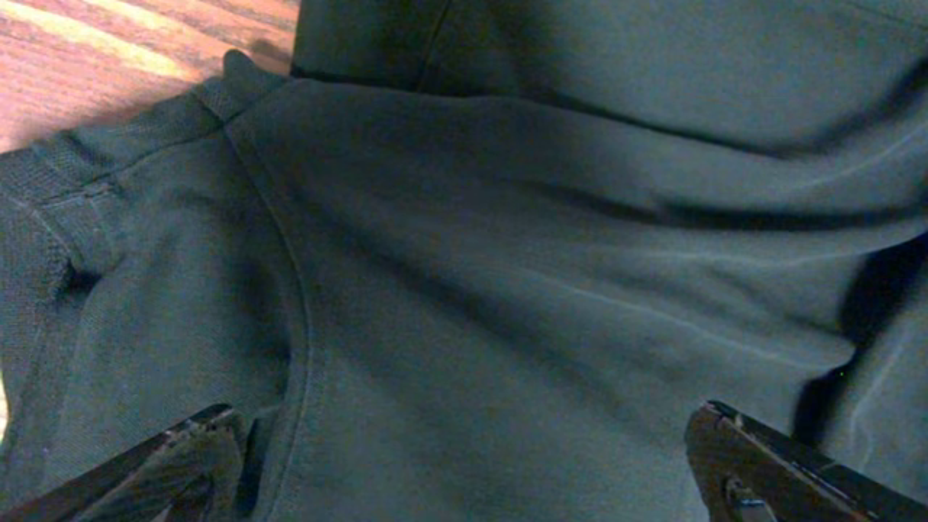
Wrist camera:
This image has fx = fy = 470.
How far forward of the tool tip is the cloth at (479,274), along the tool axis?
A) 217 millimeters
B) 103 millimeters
B
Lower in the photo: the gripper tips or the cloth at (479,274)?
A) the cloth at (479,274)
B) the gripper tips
B
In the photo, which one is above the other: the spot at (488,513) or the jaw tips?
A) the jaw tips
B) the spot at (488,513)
A
